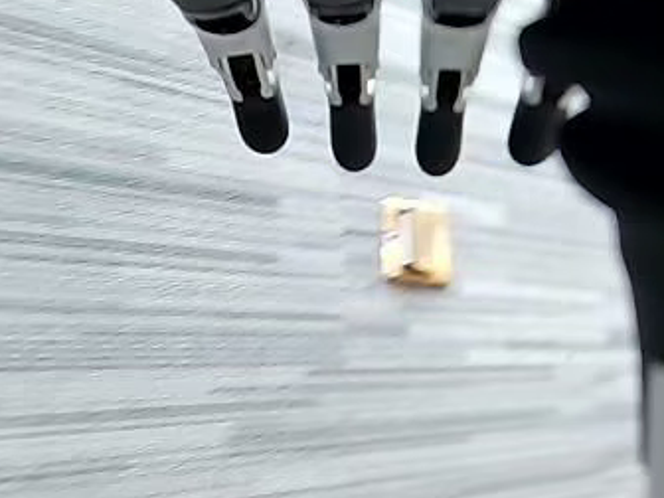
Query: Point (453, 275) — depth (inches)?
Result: 33.7in
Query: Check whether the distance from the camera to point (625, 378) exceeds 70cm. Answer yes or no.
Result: Yes
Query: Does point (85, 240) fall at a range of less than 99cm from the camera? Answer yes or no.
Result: Yes
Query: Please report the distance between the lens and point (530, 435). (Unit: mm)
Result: 873mm
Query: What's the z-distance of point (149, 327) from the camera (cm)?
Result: 66.1cm
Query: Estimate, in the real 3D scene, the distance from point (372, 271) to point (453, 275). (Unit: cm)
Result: 13.4cm
